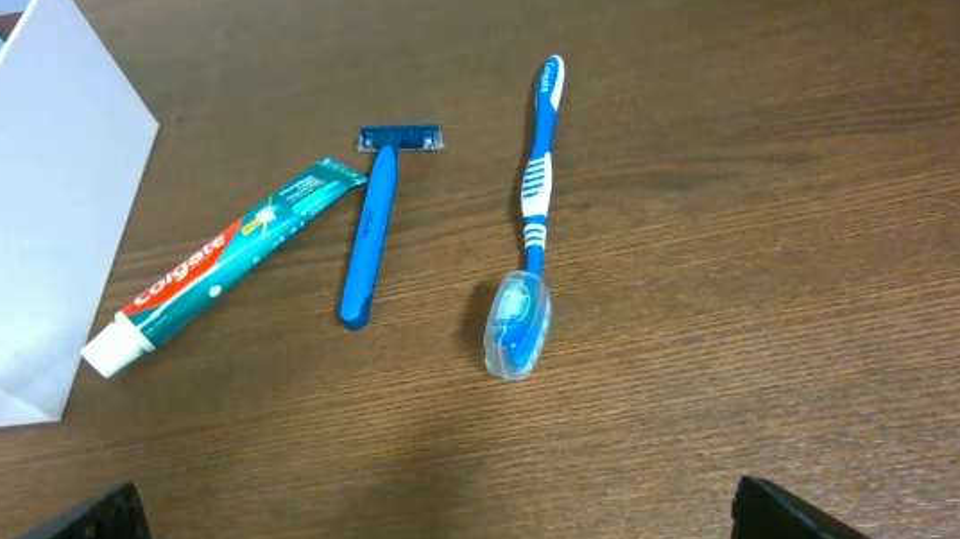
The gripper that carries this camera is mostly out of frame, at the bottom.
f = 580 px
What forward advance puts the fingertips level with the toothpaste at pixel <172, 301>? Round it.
15 cm
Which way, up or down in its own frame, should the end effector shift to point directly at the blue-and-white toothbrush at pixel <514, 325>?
down
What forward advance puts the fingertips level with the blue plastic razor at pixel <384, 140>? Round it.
23 cm
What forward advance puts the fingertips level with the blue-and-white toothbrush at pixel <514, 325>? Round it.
11 cm
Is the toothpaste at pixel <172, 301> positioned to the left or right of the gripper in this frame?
left
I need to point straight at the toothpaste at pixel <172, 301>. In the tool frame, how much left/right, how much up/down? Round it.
11 cm left, then 3 cm down
